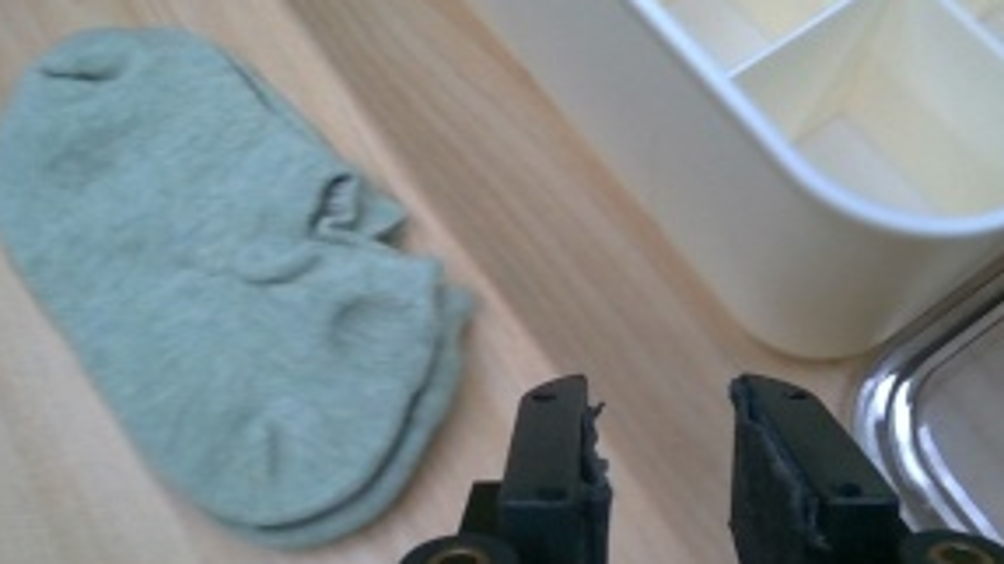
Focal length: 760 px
What's the small grey-green knitted cloth's width? Answer in a sentence.
In reality, the small grey-green knitted cloth is 8.5 centimeters wide.

the depth at the small grey-green knitted cloth? Answer in a sentence.
From the lens, the small grey-green knitted cloth is about 19.3 centimeters away.

